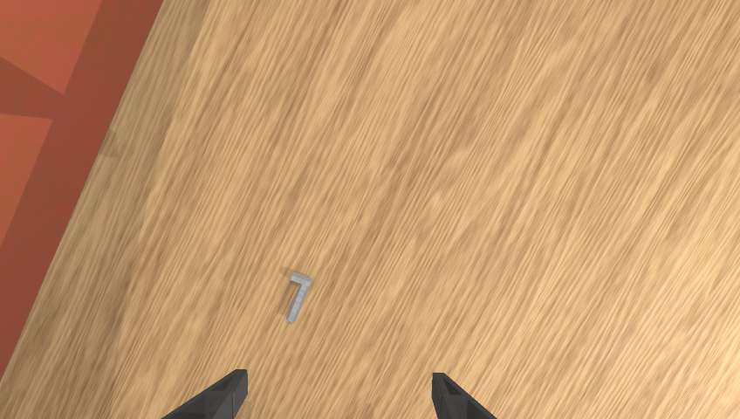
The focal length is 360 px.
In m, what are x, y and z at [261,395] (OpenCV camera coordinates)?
(-0.090, 0.154, 0.298)

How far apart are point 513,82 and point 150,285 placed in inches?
12.73

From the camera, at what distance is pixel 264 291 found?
289mm

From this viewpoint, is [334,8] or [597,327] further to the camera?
[597,327]

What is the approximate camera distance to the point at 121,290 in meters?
0.287

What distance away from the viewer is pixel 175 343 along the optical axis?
29.2cm

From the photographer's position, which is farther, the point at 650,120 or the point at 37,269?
the point at 37,269

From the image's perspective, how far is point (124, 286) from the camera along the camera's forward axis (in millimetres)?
287

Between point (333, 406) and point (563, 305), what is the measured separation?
0.206 metres

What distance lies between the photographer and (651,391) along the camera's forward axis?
0.996ft

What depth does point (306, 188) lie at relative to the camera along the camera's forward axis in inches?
11.05

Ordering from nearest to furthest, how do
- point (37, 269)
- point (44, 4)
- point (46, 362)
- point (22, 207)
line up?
1. point (44, 4)
2. point (46, 362)
3. point (22, 207)
4. point (37, 269)

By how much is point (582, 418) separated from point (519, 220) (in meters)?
0.179

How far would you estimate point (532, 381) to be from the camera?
30.1 cm

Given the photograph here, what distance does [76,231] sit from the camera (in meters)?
0.281

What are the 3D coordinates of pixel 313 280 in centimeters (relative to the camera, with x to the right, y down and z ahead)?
(-4.5, 5.7, 28.9)

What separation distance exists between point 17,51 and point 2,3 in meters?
0.032

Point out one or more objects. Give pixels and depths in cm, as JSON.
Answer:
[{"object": "hex key", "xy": [298, 296], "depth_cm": 28.3}]
